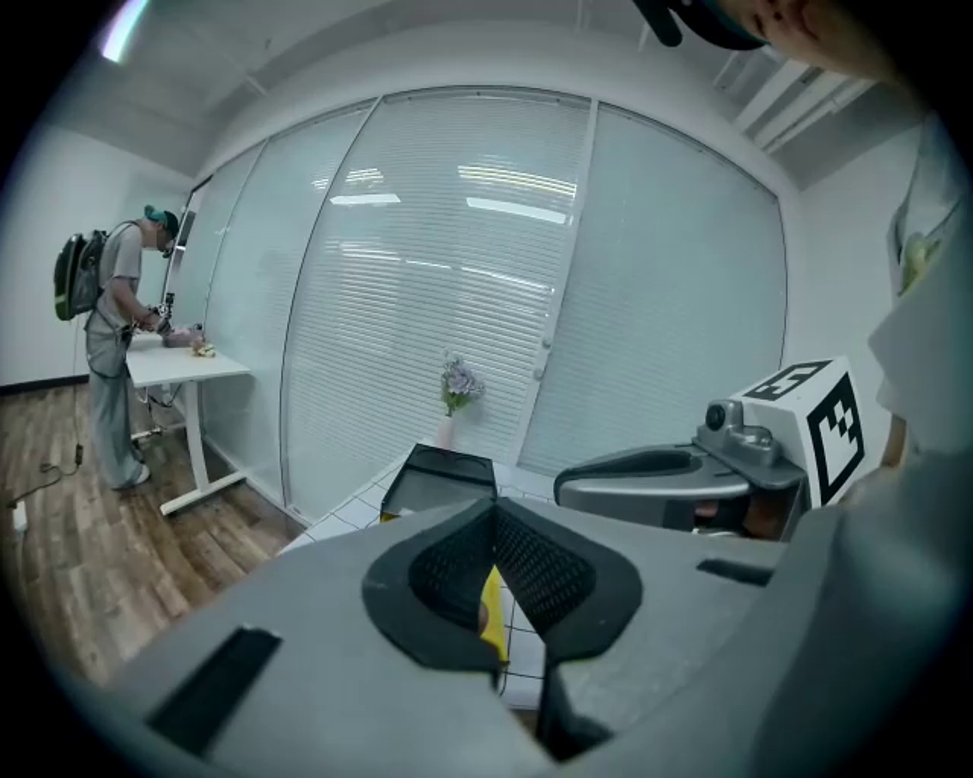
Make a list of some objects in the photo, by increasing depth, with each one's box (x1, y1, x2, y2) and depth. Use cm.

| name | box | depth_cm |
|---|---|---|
| black plastic box | [380, 444, 497, 523] | 45.7 |
| purple flower bouquet | [441, 354, 485, 418] | 61.7 |
| pink vase | [436, 416, 455, 450] | 69.7 |

